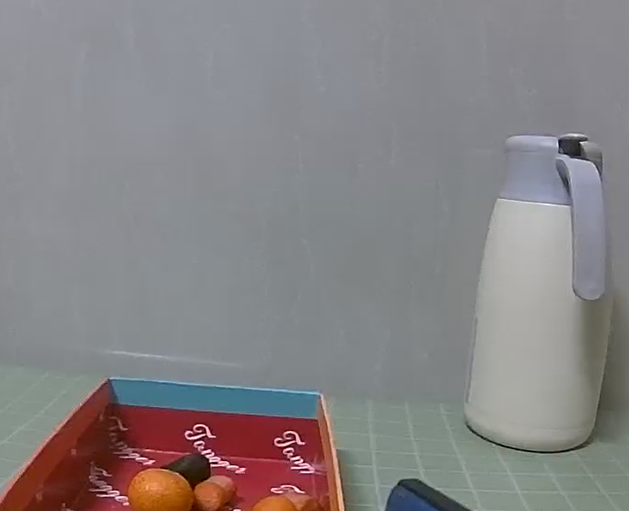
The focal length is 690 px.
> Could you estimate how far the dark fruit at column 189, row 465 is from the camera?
About 42.4 cm from the camera.
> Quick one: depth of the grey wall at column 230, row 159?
The camera is 71.8 cm from the grey wall at column 230, row 159.
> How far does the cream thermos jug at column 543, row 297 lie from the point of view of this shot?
55.2 cm from the camera.
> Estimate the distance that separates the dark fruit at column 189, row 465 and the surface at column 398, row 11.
About 51.1 cm apart.
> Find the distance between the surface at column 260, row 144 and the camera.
About 71.5 cm.
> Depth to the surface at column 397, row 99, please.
The camera is 70.6 cm from the surface at column 397, row 99.
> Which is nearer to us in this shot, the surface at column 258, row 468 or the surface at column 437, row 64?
That would be the surface at column 258, row 468.
